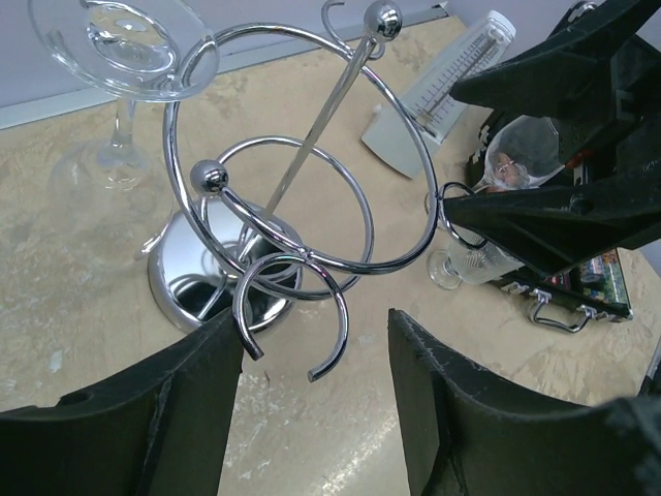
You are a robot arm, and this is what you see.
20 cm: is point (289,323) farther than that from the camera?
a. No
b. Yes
b
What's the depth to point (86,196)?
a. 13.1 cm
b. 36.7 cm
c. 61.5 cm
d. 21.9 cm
b
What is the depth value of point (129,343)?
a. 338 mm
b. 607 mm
a
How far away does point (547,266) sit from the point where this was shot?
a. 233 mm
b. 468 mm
a
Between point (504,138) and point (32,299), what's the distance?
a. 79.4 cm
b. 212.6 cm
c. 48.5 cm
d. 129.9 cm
c
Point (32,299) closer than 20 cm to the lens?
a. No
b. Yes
a
